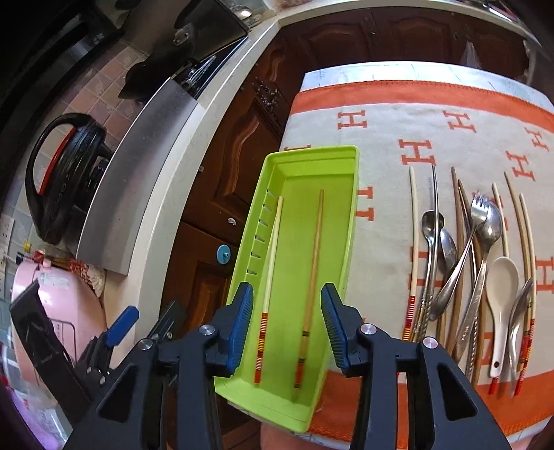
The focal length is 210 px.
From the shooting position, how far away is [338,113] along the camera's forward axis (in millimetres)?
296

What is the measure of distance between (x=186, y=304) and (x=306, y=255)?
22.2 cm

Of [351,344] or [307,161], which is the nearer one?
[351,344]

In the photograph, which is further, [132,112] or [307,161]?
[132,112]

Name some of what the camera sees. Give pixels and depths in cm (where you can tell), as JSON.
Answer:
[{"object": "lime-green tray", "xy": [350, 222]}, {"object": "orange-bordered cloth", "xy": [398, 114], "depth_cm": 24.7}, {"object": "brown chopstick", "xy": [312, 284], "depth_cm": 22.9}, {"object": "fork", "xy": [480, 208]}, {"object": "pale chopstick", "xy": [270, 270], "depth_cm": 25.1}, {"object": "white ceramic spoon", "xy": [502, 277]}]

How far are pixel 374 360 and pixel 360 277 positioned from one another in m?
0.158

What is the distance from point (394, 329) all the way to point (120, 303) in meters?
0.366

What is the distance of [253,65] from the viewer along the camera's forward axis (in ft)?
1.380

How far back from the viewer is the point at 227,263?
1.321 ft

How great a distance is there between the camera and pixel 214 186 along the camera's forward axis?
1.202 ft

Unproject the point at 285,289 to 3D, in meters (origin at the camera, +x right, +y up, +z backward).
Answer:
(-0.002, -0.060, -0.240)

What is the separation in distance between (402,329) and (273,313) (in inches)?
5.68

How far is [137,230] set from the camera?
26.2 centimetres

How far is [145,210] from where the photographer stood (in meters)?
0.274

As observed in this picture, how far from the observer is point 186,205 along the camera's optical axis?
12.16 inches

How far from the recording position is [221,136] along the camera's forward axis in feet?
1.197

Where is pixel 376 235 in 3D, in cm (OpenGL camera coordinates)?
(9.8, 0.2, -21.5)

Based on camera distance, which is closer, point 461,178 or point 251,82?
point 461,178
